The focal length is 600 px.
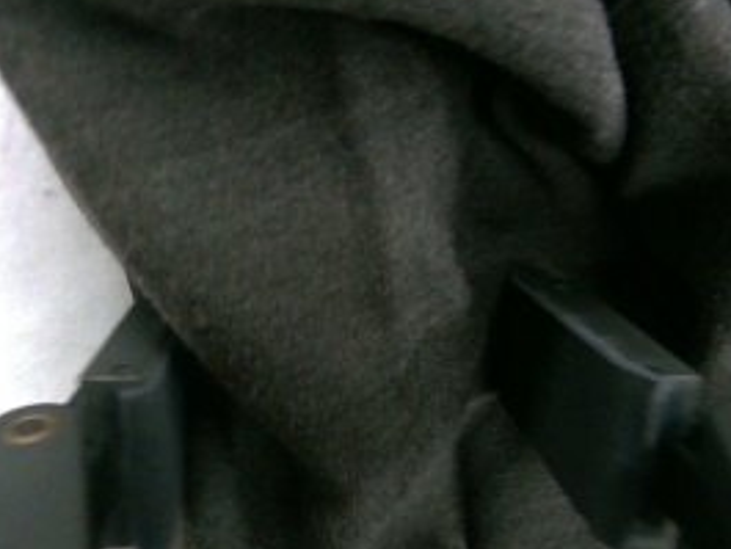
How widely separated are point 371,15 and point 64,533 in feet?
0.215

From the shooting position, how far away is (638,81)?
94 mm

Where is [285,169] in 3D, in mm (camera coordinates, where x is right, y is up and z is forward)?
(-11, 14, 79)

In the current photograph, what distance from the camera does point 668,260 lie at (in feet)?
0.341

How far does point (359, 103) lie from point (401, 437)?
4.9 centimetres

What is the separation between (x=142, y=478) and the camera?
0.235 ft

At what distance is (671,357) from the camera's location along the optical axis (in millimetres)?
77

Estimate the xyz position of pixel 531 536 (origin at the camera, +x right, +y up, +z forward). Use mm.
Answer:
(33, -52, 123)

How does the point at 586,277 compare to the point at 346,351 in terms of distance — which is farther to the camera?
the point at 586,277

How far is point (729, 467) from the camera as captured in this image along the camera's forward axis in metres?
0.065

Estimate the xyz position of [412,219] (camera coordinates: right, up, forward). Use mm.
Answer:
(6, 8, 84)

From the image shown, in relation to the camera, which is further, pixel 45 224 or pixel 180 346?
pixel 45 224

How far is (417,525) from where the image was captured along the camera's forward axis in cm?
11.3

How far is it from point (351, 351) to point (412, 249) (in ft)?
0.054

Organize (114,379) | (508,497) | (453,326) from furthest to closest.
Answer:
(508,497)
(453,326)
(114,379)

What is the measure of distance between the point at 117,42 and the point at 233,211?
0.082 feet

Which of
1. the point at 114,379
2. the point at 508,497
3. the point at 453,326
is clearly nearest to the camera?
the point at 114,379

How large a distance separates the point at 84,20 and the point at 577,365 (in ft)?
0.255

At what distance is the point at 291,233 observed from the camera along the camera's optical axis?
7.9 centimetres

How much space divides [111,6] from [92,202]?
2.4cm

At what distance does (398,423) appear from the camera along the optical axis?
90 millimetres

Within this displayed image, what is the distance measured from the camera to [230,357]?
78 mm

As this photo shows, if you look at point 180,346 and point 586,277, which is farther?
point 586,277
